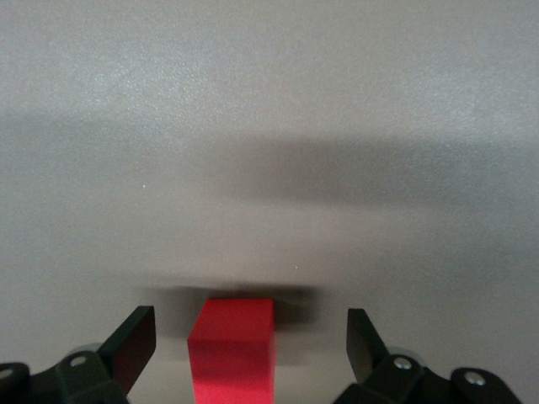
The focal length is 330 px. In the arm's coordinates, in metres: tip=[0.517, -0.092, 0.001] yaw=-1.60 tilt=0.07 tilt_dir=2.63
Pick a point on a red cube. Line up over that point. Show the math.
Red cube: pixel (231, 341)
Spot straight below the gripper: (251, 328)
Offset right in the image ≈ -0.005 m
Offset up in the image ≈ 0.012 m (measured in the arm's xy plane; from this camera angle, the point appears below the landing spot)
Image right, in the arm's axes = (cos(yaw), sin(yaw)) = (cos(-1.60), sin(-1.60)) = (-0.029, -1.000)
Image up, in the arm's axes = (-sin(yaw), cos(yaw)) = (1.000, -0.029)
Move = offset right * image right + offset up * image up = -0.005 * (-0.029, -1.000) + 0.012 * (1.000, -0.029) = (0.012, 0.005) m
Target = tip + move = (0.517, -0.092) + (0.012, 0.005) = (0.529, -0.087) m
Length of the move = sqrt(0.012^2 + 0.005^2) = 0.013 m
Already lined up (within 0.02 m)? 0.013 < 0.02, so yes
